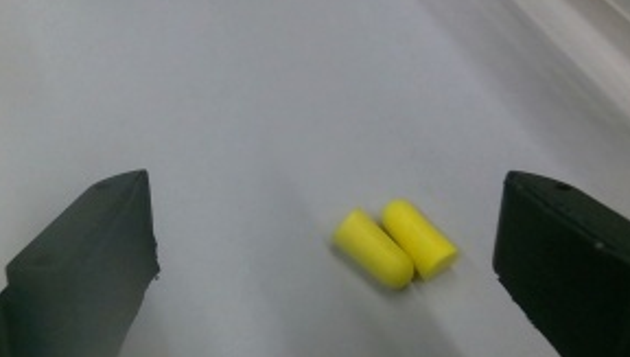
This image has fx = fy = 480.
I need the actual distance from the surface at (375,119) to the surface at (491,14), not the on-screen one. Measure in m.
~0.074 m.
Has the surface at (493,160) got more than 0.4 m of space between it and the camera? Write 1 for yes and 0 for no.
0
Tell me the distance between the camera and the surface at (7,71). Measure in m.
~0.185 m.
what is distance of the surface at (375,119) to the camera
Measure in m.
~0.174 m.
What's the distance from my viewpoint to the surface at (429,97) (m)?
~0.179 m.
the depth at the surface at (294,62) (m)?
~0.187 m.
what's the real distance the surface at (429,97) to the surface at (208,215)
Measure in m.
~0.091 m.
